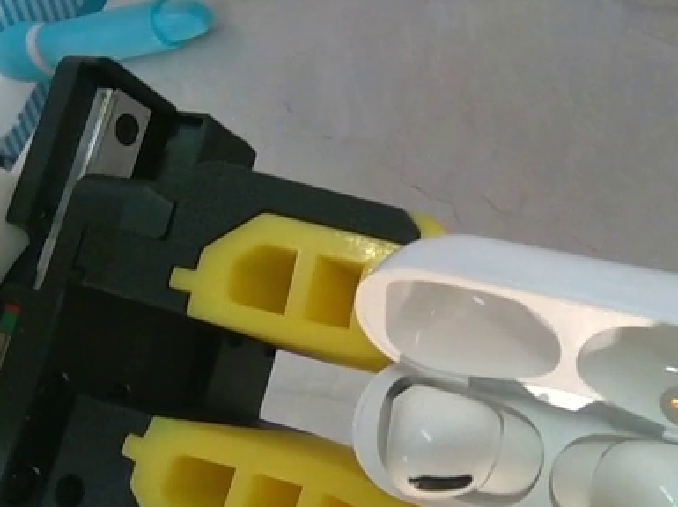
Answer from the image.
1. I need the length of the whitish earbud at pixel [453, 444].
The length of the whitish earbud at pixel [453, 444] is about 2.1 centimetres.
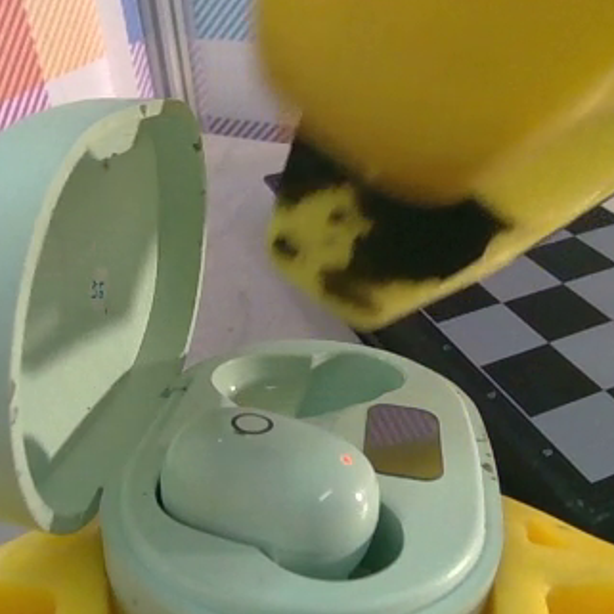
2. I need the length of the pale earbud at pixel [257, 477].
The length of the pale earbud at pixel [257, 477] is about 2.1 centimetres.
